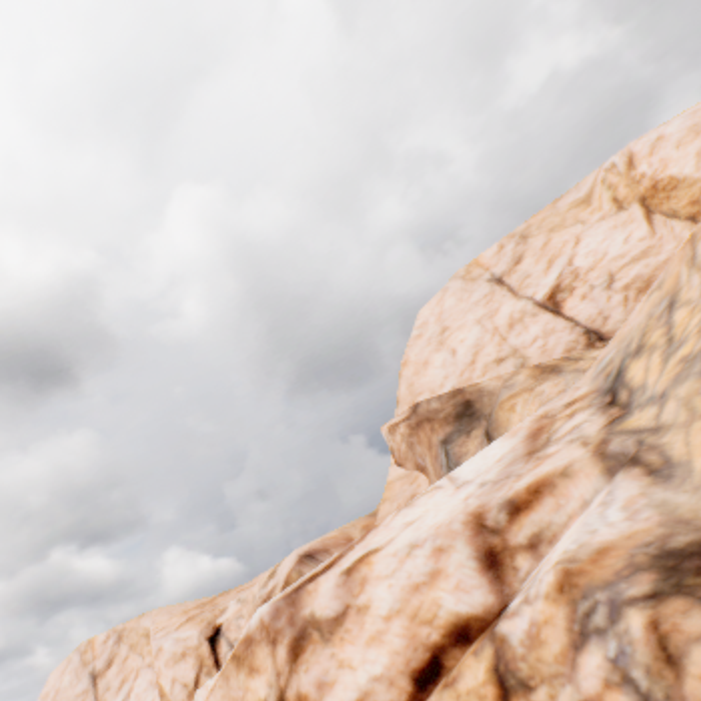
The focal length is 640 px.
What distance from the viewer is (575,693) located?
9.68 m

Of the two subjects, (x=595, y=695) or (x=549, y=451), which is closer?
(x=595, y=695)

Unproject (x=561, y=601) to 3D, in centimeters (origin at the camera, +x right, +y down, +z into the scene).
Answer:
(307, 378, 1013)

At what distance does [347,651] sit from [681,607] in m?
6.22

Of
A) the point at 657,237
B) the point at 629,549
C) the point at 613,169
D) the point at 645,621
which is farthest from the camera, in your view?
the point at 613,169

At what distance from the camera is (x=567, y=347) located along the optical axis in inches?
1333

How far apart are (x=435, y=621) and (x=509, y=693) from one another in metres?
2.11

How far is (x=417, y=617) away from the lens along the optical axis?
12.5 meters

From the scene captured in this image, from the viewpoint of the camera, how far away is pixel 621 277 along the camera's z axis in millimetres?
32881

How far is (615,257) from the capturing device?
33750mm

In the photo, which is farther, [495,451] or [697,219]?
[697,219]

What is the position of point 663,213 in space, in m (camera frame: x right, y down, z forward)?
(13.72, -6.08, 31.53)

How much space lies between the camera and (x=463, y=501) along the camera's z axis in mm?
13473

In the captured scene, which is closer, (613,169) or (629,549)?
(629,549)

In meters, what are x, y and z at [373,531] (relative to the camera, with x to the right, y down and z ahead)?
(0.43, 4.06, 14.42)

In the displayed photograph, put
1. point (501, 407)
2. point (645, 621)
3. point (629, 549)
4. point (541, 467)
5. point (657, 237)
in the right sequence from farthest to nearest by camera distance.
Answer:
point (657, 237) → point (501, 407) → point (541, 467) → point (629, 549) → point (645, 621)

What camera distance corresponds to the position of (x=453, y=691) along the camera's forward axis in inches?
433

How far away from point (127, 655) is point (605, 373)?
1622 inches

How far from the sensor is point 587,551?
409 inches

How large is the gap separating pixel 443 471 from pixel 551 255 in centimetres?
1378

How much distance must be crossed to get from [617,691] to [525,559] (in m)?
3.05

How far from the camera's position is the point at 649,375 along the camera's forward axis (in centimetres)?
1325

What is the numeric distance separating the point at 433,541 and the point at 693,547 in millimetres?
4538
